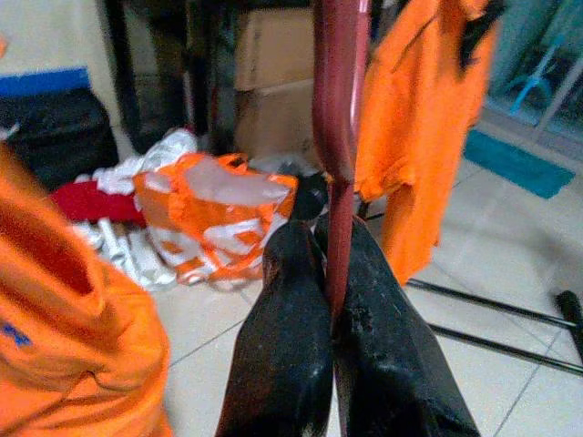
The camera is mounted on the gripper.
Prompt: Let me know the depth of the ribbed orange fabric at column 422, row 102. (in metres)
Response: 0.560 meters

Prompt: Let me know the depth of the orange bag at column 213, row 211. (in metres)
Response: 0.795 meters

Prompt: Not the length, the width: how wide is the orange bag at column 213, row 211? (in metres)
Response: 0.335 meters

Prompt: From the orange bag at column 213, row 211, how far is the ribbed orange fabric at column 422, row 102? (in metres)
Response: 0.466 meters

